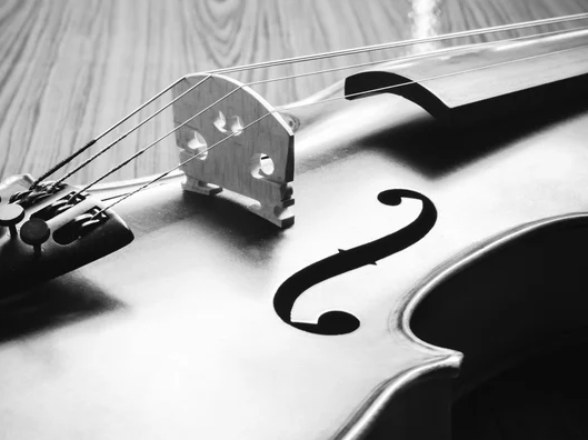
From the camera, how far is pixel x=511, y=326? Answer in meters. Round it.
0.24 meters
How far is the violin bridge @ x=237, y=145 located from pixel x=96, y=338? Answer in meters. Round it.
0.06 meters
Camera distance of the violin bridge @ x=237, y=145? Answer in meters. Round it.
0.23 meters
Report the depth value at pixel x=96, y=338. Answer in meters. Round it.
0.20 meters
Which one is closer to the lens, pixel x=227, y=172 or pixel x=119, y=345, in this image?
pixel x=119, y=345
Estimate the distance that separates pixel x=511, y=326 and pixel x=227, y=172. Answer in meters. Round it.
0.08 meters
